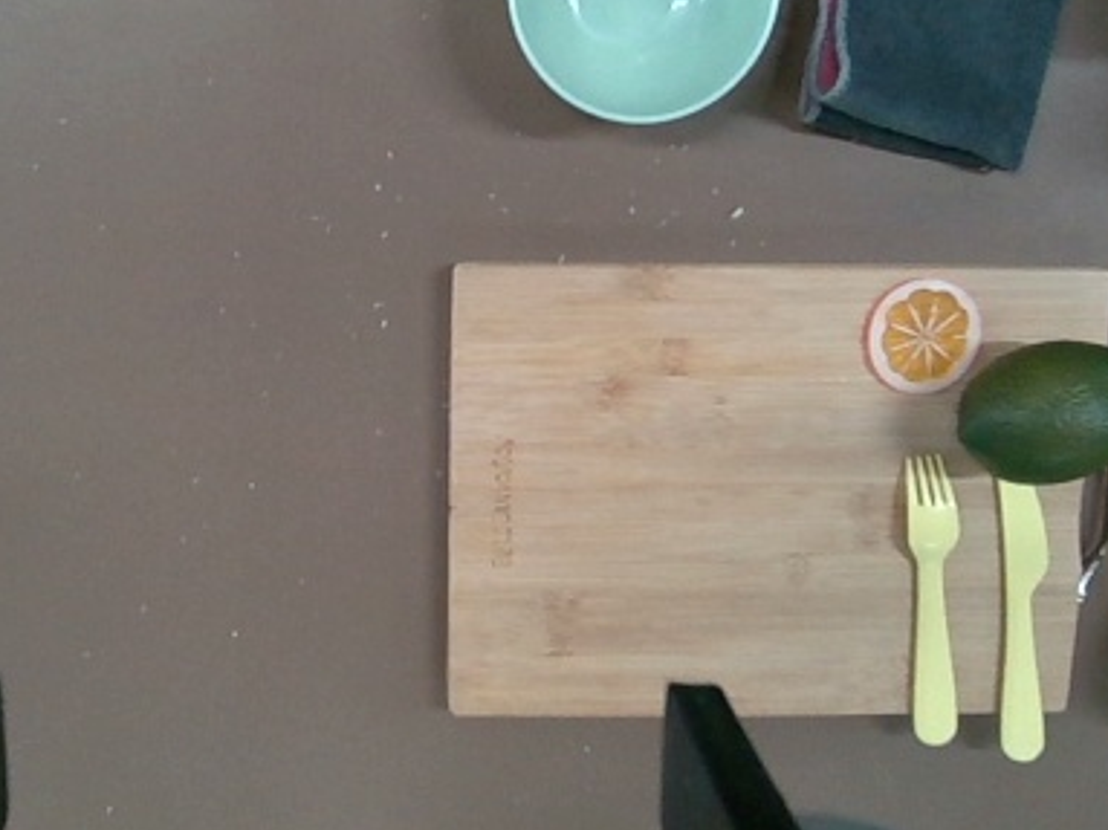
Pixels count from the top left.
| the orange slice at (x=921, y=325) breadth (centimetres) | 5.6 |
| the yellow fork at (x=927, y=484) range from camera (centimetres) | 55.7 |
